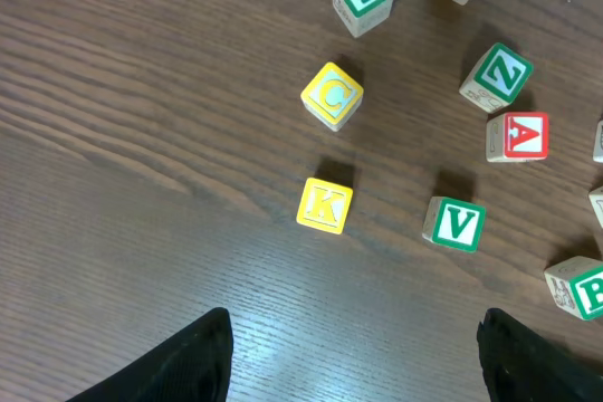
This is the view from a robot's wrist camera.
Q1. camera to the red-faced cube at x=518, y=130 distance pls
In millimetres, please. Just the number.
A1. 231

Q2. camera to the yellow-faced cube at x=326, y=197 distance pls
In millimetres, please. Just the number.
A2. 228

Q3. Is the red-faced cube at x=518, y=130 leftward or rightward of the gripper?
A3. right

Q4. From the wrist camera, does the yellow-faced cube at x=326, y=197 show up left or right of the gripper?
A4. left

Q5. Looking through the wrist camera, do I go up or down to face the red-faced cube at x=518, y=130 head-on?
A5. up

